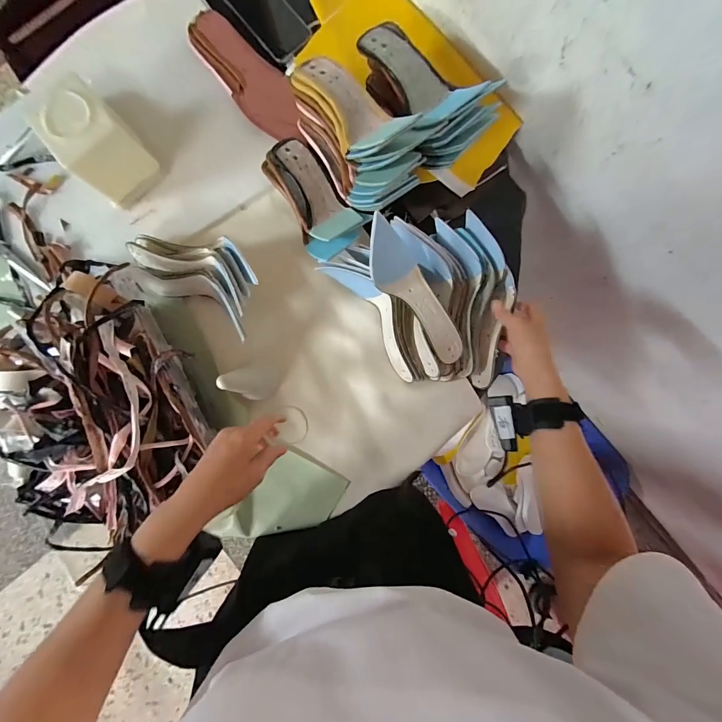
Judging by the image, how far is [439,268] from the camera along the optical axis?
1.654 ft

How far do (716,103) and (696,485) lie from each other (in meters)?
0.89

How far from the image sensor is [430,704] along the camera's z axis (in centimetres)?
16.9

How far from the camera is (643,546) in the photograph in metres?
1.24

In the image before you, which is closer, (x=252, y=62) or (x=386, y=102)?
(x=386, y=102)

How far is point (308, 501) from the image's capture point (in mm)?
559

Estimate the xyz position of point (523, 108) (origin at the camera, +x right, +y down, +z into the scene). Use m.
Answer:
(0.253, -0.392, 0.539)

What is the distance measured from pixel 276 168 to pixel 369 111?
174 mm

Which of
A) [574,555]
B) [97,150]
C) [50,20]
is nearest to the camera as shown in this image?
[574,555]

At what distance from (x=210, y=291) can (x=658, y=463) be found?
1165mm

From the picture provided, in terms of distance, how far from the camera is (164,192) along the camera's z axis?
0.59 meters

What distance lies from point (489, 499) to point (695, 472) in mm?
496

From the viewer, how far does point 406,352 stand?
0.52 meters

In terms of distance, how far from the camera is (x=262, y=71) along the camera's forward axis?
58.0cm

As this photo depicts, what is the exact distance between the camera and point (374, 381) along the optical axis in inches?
22.42

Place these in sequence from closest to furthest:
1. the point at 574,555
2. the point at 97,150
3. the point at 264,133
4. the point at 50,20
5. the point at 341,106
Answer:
the point at 574,555 < the point at 341,106 < the point at 97,150 < the point at 264,133 < the point at 50,20

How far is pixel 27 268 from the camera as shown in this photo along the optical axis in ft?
1.92

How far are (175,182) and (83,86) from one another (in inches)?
6.19

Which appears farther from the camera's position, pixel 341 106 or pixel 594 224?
pixel 594 224

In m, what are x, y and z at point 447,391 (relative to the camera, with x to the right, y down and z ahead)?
(0.135, 0.048, 0.545)

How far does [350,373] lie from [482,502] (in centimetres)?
77.7

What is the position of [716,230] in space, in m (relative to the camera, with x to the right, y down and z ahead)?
(0.449, -0.164, 0.438)

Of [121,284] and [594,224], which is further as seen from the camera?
[594,224]
